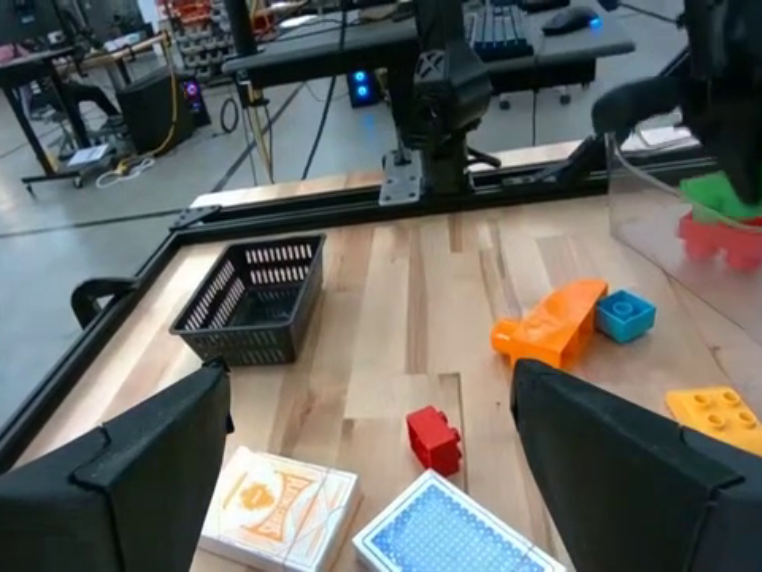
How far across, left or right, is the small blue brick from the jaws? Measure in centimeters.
right by 21.0 centimeters
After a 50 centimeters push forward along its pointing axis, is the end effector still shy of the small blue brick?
no
